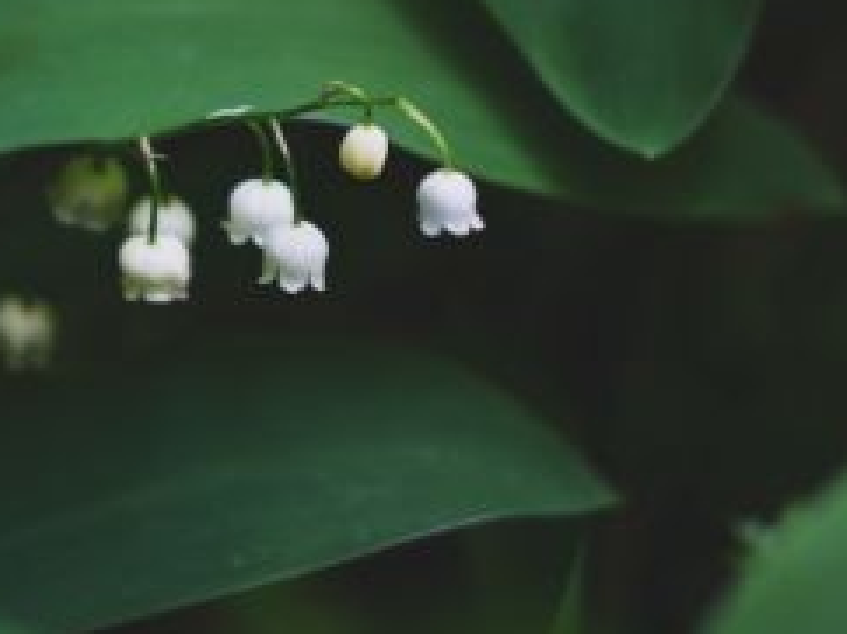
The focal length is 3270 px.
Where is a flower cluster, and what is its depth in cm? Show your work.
Position in the image: (253, 201)
Opposite edges: (61, 222), (463, 173)
Apparent span = √((463 − 61)² + (222 − 173)²) = 405 px
True span ≈ 5.2 cm
Distance from the camera = focal length × true span / apparent span = 3270 × 5.2 / 405 = 42.0 cm
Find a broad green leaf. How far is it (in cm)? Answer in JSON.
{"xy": [162, 40], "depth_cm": 42.6}
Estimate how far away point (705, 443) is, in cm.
54.2
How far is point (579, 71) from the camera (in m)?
0.42
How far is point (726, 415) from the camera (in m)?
0.55
